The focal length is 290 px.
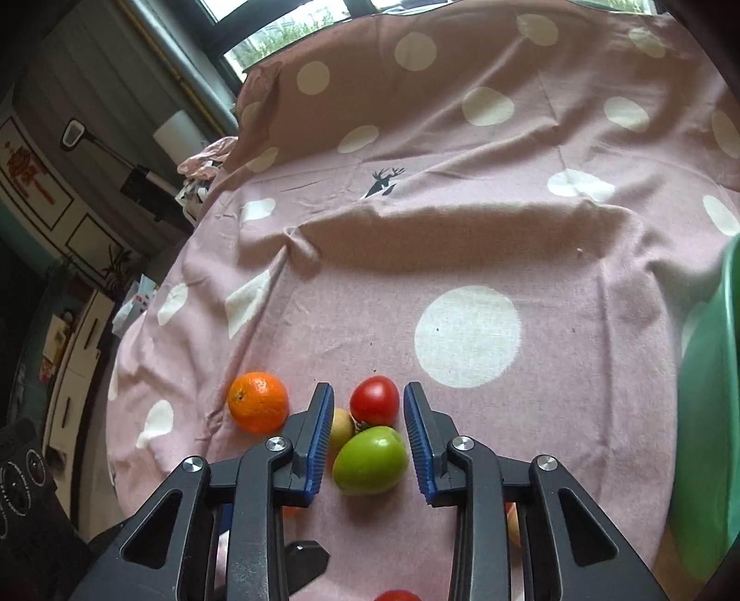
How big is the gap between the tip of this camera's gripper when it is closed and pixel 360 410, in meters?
0.026

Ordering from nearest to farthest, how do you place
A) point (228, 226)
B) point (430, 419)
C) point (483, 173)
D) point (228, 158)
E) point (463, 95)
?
point (430, 419), point (483, 173), point (463, 95), point (228, 226), point (228, 158)

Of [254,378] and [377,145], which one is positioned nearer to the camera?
[254,378]

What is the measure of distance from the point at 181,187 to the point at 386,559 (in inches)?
56.89

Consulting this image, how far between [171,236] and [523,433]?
2.121 metres

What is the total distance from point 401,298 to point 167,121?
1.125 metres

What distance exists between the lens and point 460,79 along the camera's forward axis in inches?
10.96

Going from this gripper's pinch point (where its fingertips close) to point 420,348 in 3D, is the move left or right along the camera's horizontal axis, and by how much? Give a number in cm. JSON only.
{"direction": "right", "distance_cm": 3.2}

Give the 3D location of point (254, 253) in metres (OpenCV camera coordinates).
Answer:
(-0.118, -0.066, 0.273)

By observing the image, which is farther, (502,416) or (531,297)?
(531,297)

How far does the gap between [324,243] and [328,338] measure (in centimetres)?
8.7

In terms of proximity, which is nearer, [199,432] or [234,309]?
[199,432]

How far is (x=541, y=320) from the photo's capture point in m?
0.152

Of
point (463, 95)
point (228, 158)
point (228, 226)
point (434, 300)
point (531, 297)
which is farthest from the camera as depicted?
point (228, 158)

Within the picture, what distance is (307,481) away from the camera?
0.072 m

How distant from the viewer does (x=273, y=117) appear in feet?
1.416

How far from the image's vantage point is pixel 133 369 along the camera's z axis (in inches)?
11.52

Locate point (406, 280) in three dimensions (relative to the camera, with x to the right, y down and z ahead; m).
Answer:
(0.028, -0.028, 0.210)

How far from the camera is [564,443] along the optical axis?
109 millimetres

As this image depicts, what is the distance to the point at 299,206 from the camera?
327 mm

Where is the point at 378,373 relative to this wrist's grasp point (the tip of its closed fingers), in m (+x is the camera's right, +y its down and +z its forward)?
(0.005, 0.000, 0.053)

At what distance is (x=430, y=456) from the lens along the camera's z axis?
0.076 m

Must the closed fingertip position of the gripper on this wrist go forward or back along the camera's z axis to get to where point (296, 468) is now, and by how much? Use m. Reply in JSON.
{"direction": "back", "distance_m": 0.055}

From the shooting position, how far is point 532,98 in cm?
23.2

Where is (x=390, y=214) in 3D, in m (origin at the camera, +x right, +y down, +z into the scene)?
(0.017, -0.079, 0.208)

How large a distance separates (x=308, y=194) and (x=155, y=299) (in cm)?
30.8

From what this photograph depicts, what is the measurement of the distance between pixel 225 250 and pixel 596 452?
0.426m
